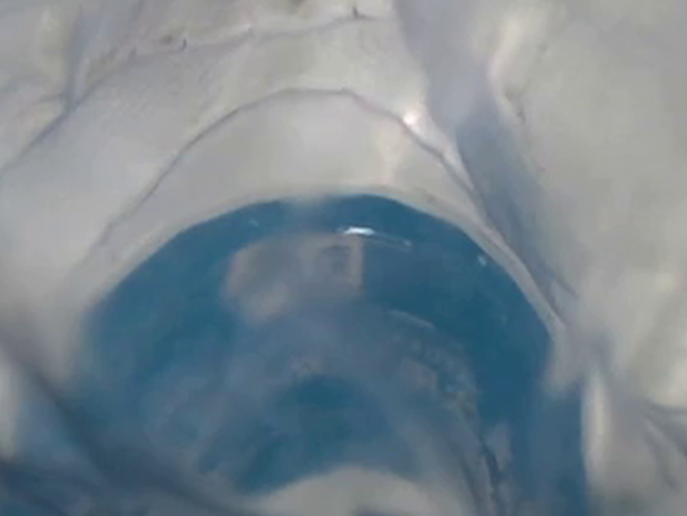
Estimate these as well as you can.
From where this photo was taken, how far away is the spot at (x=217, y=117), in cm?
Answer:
26.8 centimeters
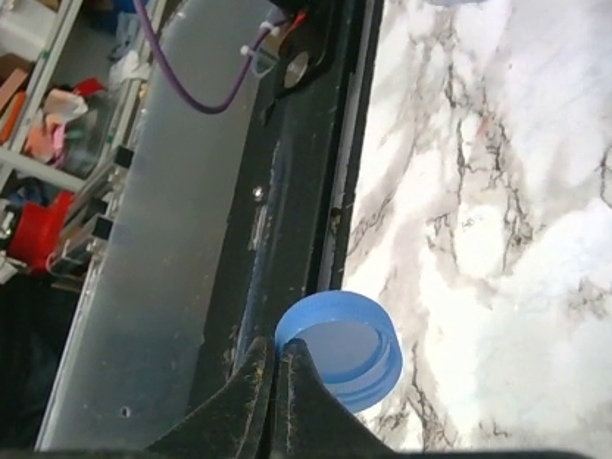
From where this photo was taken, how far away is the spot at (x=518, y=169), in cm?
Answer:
24.4 centimeters
